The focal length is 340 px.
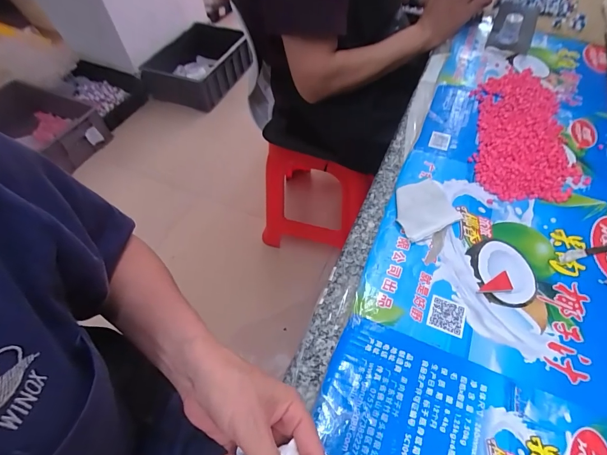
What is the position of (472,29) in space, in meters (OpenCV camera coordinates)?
(0.333, -0.389, 0.647)

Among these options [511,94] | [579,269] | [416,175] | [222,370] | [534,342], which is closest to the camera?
[222,370]

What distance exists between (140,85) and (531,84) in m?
1.586

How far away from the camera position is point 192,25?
1.594m

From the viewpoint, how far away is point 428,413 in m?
0.294

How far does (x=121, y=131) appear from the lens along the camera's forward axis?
5.116ft

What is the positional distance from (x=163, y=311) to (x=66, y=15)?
1737 mm

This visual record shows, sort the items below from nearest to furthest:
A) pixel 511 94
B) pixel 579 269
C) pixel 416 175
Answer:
pixel 579 269
pixel 416 175
pixel 511 94

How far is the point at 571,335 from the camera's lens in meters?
0.323

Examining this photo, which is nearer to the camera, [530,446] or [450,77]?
[530,446]

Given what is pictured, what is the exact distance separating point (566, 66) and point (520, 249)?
0.419 meters

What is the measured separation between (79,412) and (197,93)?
5.277 feet

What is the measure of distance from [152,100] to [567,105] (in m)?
1.606

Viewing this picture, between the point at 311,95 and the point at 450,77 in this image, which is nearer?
the point at 450,77

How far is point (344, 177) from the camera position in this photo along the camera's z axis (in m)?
0.869

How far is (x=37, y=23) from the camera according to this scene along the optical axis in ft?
5.597

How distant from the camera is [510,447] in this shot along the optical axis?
0.908ft

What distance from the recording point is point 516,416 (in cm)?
28.9

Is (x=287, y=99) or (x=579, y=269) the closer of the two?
(x=579, y=269)

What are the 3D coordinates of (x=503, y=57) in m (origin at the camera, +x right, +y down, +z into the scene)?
(0.360, -0.306, 0.591)

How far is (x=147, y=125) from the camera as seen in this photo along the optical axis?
159.2 centimetres

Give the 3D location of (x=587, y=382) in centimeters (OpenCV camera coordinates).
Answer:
(25.7, 14.0, 30.0)

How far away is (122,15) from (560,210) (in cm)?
166.2
